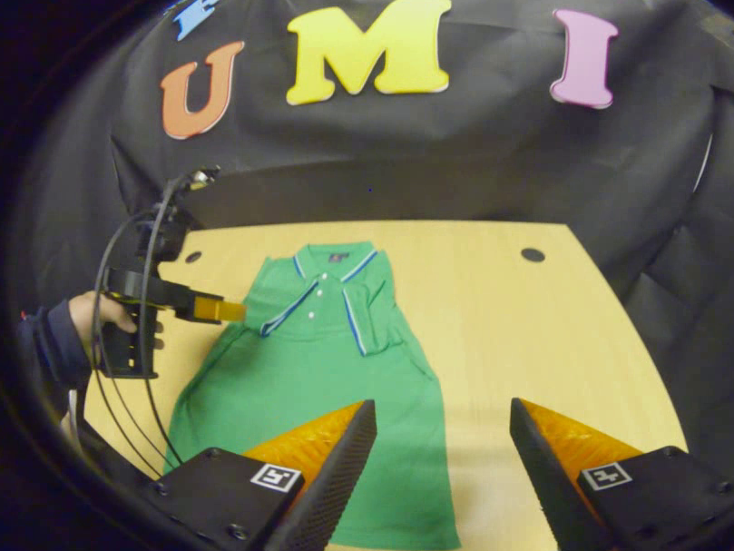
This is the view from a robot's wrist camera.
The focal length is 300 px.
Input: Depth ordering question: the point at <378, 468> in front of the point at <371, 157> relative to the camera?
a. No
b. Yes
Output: b.
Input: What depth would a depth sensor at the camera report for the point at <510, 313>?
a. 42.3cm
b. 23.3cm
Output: a.
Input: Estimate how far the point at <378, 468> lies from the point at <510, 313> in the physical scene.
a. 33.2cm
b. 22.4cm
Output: a.
